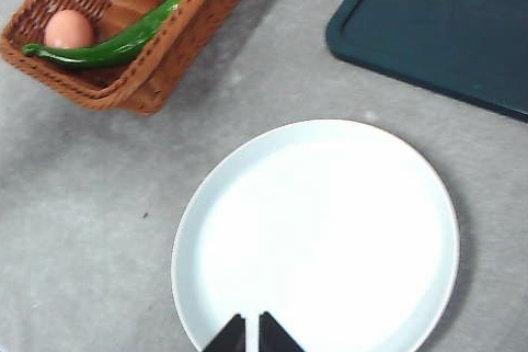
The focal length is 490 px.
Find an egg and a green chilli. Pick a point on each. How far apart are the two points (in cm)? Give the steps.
Egg: at (68, 29), depth ~ 45.3 cm
Green chilli: at (115, 46), depth ~ 43.2 cm
Gap in the image plane ~ 5.4 cm
Depth gap = 45.3 - 43.2 = 2.1 cm
Distance = sqrt(gap in the image plane**2 + depth gap**2) = sqrt(5.4**2 + 2.1**2) = 5.8 cm
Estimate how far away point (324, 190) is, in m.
0.34
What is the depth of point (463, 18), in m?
0.35
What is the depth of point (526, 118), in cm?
30.9
